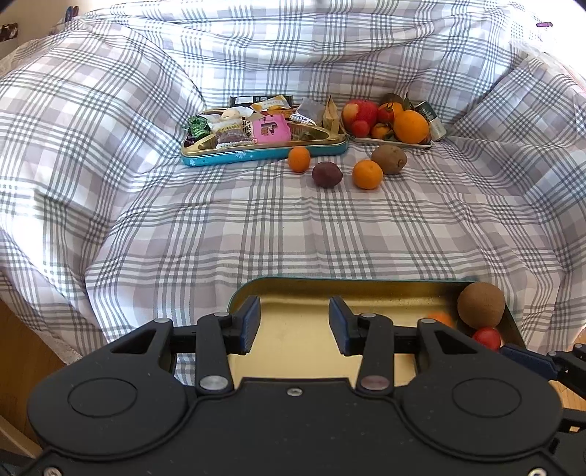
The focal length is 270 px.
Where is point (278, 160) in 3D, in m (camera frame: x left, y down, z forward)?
(0.031, -0.134, 0.448)

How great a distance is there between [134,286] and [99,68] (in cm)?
39.0

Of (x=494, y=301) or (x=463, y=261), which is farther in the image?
(x=463, y=261)

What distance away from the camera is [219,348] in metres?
0.08

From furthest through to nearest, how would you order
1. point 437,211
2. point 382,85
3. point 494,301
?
point 382,85
point 437,211
point 494,301

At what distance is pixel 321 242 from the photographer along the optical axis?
0.31 meters

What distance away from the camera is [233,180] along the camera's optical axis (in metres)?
0.40

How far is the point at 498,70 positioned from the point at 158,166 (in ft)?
2.42

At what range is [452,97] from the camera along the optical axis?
49.2cm

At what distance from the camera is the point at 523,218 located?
33.9 centimetres

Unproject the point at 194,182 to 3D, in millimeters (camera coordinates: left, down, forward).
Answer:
(160, -90, 403)

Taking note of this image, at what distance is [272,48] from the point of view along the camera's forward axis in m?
0.43

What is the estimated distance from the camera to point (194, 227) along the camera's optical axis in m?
0.33

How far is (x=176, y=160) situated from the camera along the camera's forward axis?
0.45 metres

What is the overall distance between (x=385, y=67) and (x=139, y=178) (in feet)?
1.81

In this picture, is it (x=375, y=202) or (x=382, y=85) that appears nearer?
(x=375, y=202)

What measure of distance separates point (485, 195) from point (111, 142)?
613 mm

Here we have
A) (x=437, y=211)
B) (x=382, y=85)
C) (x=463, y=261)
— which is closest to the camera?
(x=463, y=261)

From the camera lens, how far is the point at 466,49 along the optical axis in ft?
1.29

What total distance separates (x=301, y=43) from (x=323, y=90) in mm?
137

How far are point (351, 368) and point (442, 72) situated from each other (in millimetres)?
607

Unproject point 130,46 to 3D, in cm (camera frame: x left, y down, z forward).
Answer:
(33.3, -38.8, 36.7)

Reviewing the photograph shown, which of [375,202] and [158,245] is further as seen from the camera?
[375,202]
